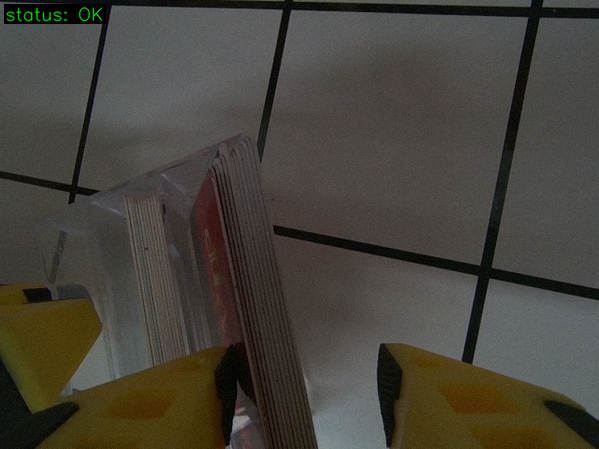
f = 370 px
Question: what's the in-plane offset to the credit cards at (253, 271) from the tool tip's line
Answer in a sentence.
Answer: Go 13mm to the left and 25mm up.

